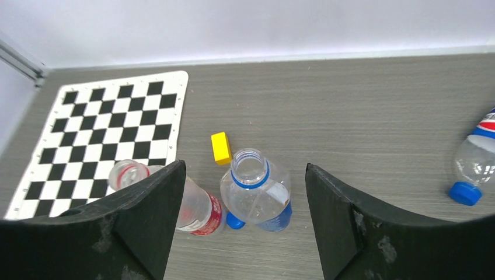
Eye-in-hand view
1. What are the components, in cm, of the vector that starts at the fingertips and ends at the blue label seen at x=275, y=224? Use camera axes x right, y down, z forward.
(3.3, 7.6, 13.2)
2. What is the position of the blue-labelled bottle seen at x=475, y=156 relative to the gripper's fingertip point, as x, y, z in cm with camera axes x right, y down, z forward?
(33.2, 0.5, 21.3)
